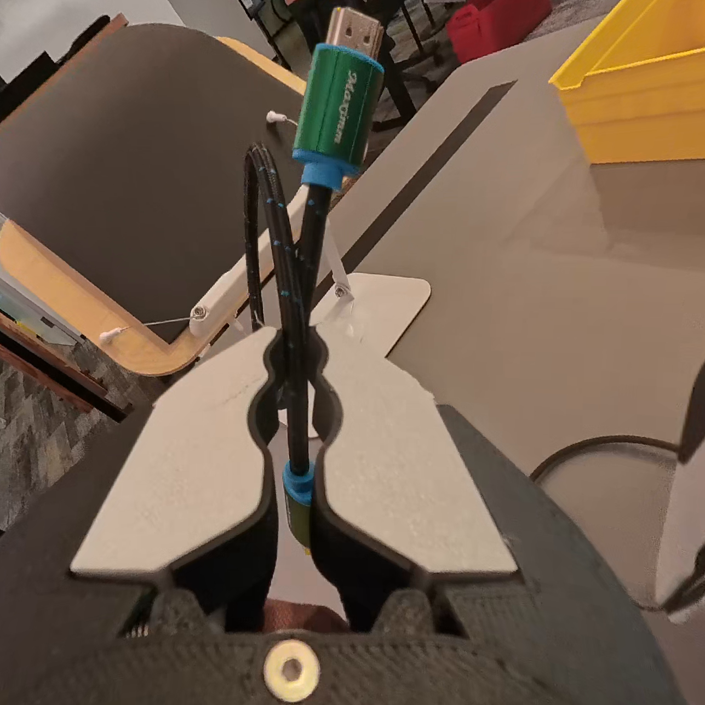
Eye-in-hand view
| camera-to-point column 323, row 152 distance | 116 millimeters |
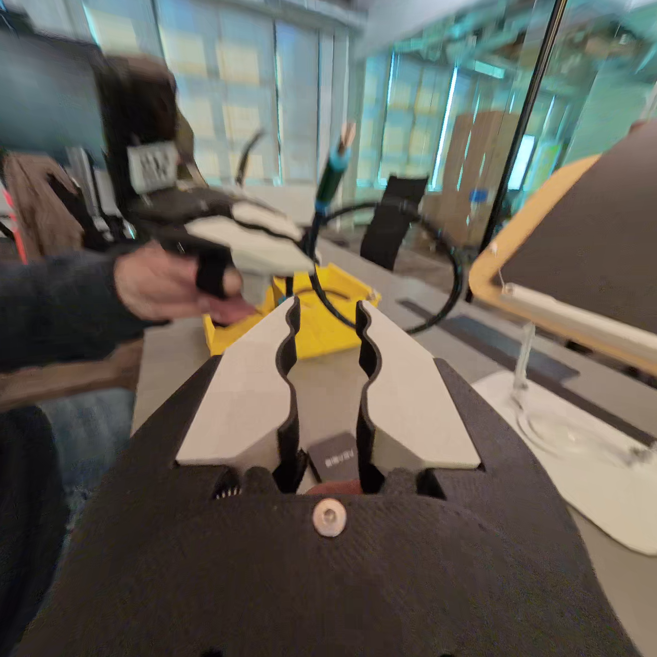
| camera-to-point column 584, row 76 distance | 3320 millimeters |
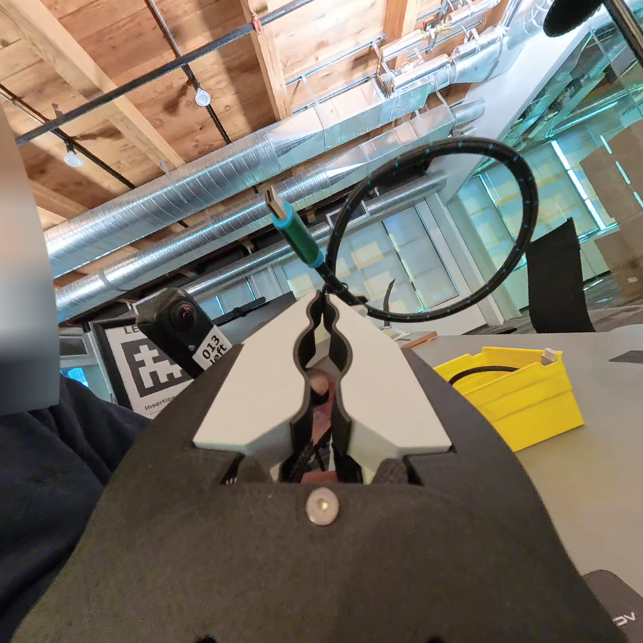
| camera-to-point column 367, row 351 distance | 93 millimeters |
